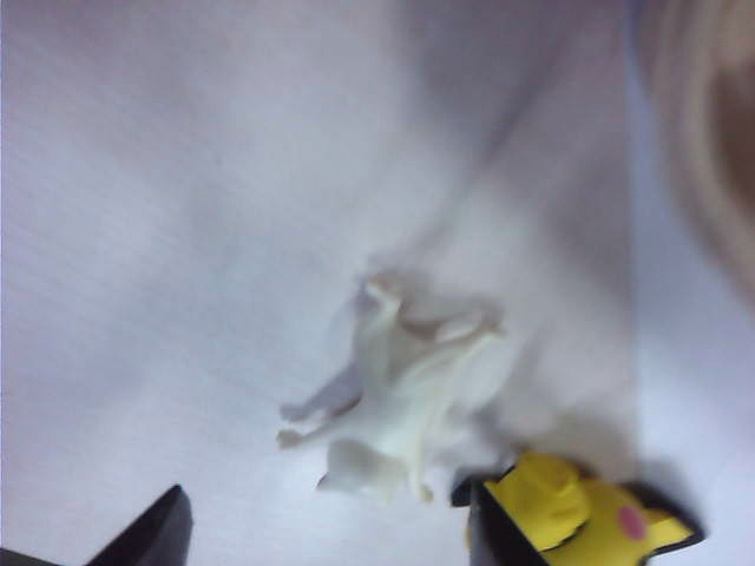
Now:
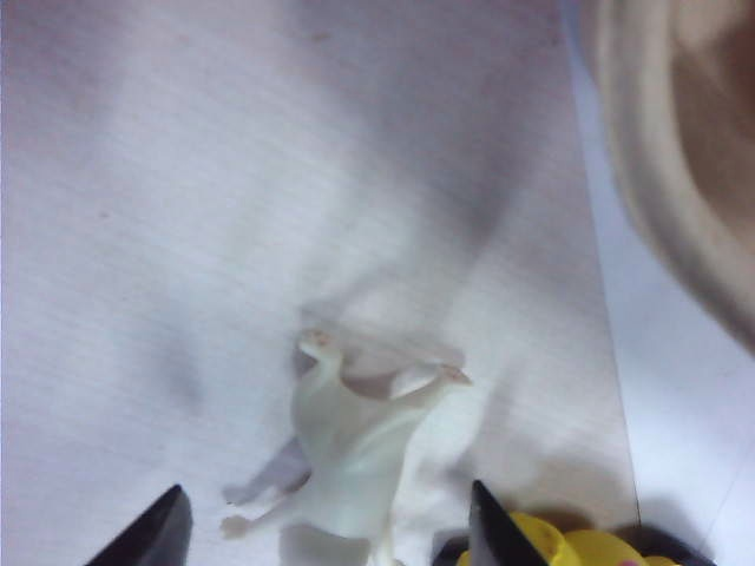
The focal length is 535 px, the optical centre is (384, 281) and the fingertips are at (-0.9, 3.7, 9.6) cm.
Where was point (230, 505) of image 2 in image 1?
[286, 420]
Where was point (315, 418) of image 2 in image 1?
[372, 349]
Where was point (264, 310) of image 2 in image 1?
[337, 255]
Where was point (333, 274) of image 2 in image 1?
[400, 228]
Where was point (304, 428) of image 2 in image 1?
[361, 359]
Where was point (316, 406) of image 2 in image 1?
[373, 341]
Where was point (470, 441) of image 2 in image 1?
[499, 388]
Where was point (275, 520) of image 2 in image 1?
[325, 436]
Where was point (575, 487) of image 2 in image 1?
[586, 440]
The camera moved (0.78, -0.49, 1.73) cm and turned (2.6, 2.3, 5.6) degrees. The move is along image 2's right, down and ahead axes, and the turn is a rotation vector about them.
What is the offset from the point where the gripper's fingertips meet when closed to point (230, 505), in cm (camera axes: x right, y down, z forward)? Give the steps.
In image 1: (286, 420)
Lens distortion: small
With the camera's turn undone = (286, 420) rotated by (-2.6, -2.3, -5.6) degrees = (278, 458)
Shift in x = 278 - 230 = 48 px
Pixels from centre = 278 - 384 = -106 px
Depth = (focal length × move right - pixels from centre × move ahead) / shift = (535 × 0.78 - (-106) × 1.73) / 48 = (417.3 - (-183.38)) / 48 = 600.68 / 48 = 12.5 cm
Right of the camera = (x - centre x) × depth / focal length = (230 - 384) × 12.5 / 535 = -3.6 cm
Down from the camera = (y - centre y) × depth / focal length = (505 - 281) × 12.5 / 535 = 5.2 cm
From the fingertips = (right, down, depth) - fingertips = (-3.6, 5.2, 12.5) - (-0.9, 3.7, 9.6) = (-2.7, 1.5, 2.9) cm
If I closed now, would that point be between the fingertips? no
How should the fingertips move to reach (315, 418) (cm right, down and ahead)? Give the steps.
In image 1: (372, 349)
Lens distortion: small
With the camera's turn undone = (372, 349) rotated by (-2.6, -2.3, -5.6) degrees = (358, 376)
Shift in x = 358 - 315 = 43 px
Pixels from centre = 358 - 384 = -26 px
Depth = (focal length × move right - pixels from centre × move ahead) / shift = (535 × 0.78 - (-26) × 1.73) / 43 = (417.3 - (-44.98)) / 43 = 462.28 / 43 = 10.8 cm
Right of the camera = (x - centre x) × depth / focal length = (315 - 384) × 10.8 / 535 = -1.4 cm
Down from the camera = (y - centre y) × depth / focal length = (418 - 281) × 10.8 / 535 = 2.8 cm
From the fingertips = (right, down, depth) - fingertips = (-1.4, 2.8, 10.8) - (-0.9, 3.7, 9.6) = (-0.5, -0.9, 1.2) cm
If I closed now, would that point be between the fingertips? maybe
